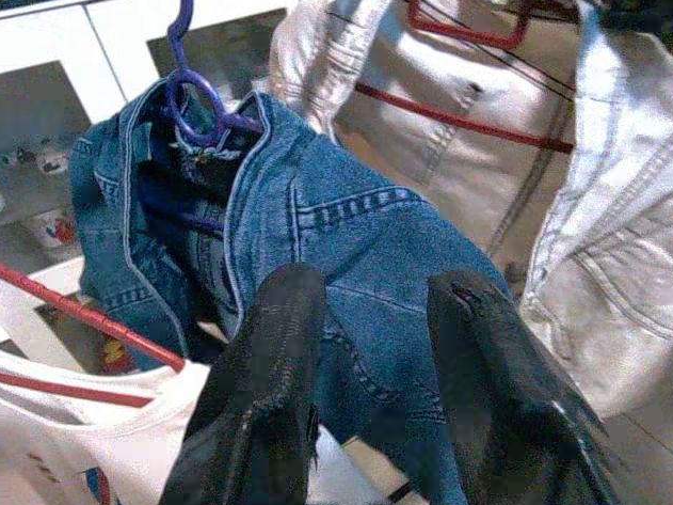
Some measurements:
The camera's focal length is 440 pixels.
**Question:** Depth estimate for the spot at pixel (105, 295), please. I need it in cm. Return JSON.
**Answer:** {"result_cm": 34.2}

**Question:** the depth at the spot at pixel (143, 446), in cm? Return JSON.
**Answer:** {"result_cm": 26.3}

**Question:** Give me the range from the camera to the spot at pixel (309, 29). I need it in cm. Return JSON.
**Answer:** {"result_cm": 34.7}

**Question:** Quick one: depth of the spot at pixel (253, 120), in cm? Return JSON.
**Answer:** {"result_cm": 25.4}

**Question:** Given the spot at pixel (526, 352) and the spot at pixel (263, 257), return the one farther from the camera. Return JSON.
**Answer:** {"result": "spot at pixel (263, 257)"}

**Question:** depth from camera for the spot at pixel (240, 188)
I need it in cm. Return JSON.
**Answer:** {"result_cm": 24.0}

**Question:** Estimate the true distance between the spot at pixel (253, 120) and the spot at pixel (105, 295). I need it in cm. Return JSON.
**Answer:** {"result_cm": 19.5}

